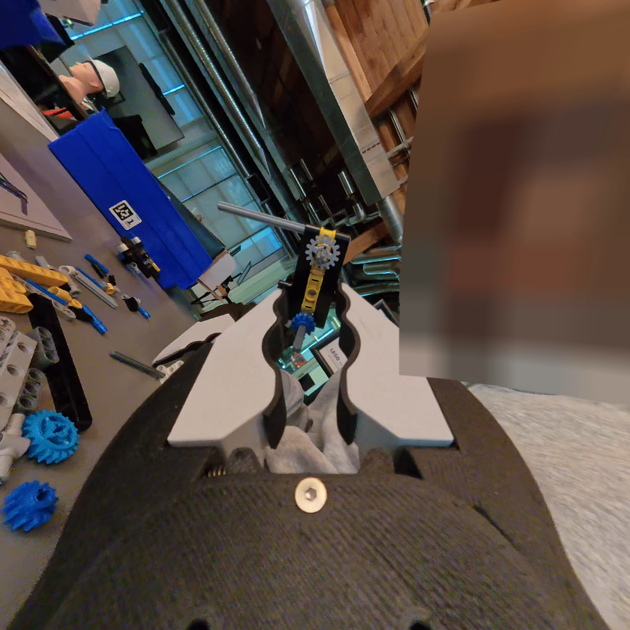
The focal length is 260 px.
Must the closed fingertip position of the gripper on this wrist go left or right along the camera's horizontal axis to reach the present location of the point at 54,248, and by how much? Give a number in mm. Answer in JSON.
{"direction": "left", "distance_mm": 214}

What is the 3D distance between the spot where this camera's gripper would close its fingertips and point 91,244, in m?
0.30

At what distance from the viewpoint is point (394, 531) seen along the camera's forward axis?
0.05 meters

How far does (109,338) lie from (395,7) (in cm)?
365.4

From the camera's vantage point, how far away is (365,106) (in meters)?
2.81

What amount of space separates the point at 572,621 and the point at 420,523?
2.3 cm

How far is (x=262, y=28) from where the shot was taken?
3586 mm

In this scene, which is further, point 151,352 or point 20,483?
point 151,352

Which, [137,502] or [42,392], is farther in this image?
[42,392]

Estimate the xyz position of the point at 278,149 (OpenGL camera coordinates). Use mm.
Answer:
(-613, 2767, -4427)

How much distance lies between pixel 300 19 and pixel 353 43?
3.220ft

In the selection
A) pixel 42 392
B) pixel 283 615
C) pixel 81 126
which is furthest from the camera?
pixel 81 126

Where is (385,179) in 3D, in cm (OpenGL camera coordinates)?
(73.3, 141.0, -275.4)

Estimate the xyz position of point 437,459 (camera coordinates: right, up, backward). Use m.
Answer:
(0.028, -0.033, -0.060)

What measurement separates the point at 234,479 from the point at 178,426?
0.02 metres

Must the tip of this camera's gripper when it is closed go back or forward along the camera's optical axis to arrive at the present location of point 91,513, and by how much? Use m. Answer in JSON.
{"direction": "back", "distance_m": 0.102}

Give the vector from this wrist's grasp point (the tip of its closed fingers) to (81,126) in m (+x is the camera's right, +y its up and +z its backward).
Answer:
(-0.361, 0.277, -0.257)

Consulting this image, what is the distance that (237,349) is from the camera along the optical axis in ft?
0.30

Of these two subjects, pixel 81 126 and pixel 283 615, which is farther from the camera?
pixel 81 126

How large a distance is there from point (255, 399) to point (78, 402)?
0.357ft

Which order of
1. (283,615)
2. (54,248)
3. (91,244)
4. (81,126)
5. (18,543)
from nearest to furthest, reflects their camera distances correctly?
(283,615), (18,543), (54,248), (91,244), (81,126)

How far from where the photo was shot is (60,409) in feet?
0.39

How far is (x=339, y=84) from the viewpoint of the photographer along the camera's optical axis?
2440 mm

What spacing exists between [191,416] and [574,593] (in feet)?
0.26

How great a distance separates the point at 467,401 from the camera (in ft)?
0.24

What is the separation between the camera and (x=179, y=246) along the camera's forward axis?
18.72 inches

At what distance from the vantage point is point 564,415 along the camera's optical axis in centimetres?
20.8
